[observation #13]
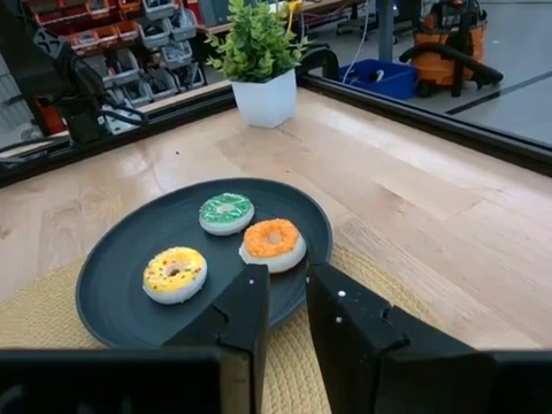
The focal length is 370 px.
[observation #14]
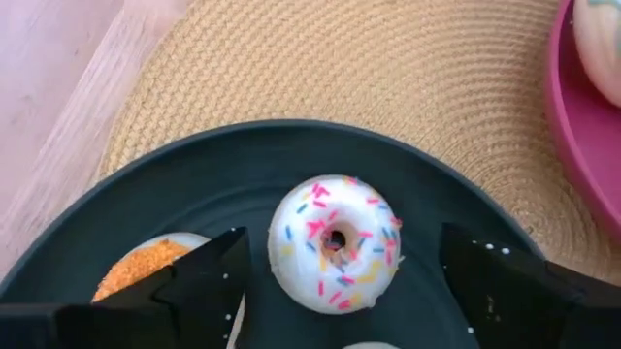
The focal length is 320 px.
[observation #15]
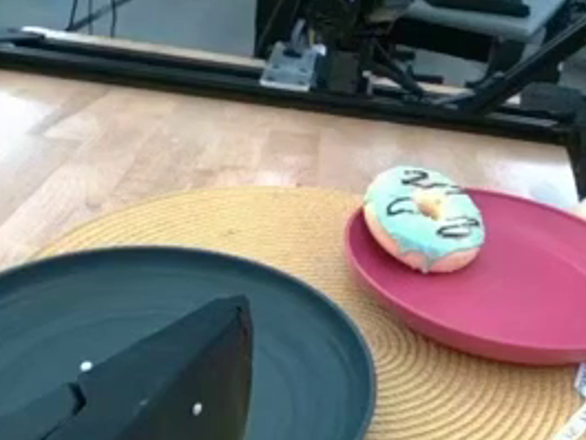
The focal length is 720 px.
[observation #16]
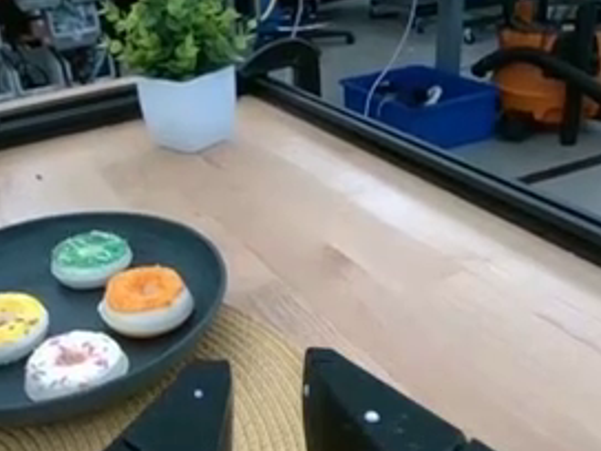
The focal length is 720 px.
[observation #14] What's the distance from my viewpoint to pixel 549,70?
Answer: roughly 128 mm
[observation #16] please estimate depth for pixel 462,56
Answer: roughly 3454 mm
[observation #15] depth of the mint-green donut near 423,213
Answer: roughly 443 mm
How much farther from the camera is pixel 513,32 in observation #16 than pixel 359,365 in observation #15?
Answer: 2474 mm
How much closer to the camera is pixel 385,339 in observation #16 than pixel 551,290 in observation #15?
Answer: 70 mm
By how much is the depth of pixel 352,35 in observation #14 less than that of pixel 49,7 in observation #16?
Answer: 1850 mm
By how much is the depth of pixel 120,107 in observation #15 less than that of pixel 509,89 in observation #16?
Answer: 2130 mm
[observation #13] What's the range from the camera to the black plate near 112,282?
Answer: roughly 281 mm
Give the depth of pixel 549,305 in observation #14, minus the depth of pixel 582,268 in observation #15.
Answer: -406 mm
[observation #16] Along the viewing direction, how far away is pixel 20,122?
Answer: roughly 682 mm
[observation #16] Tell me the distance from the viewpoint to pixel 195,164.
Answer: roughly 607 mm
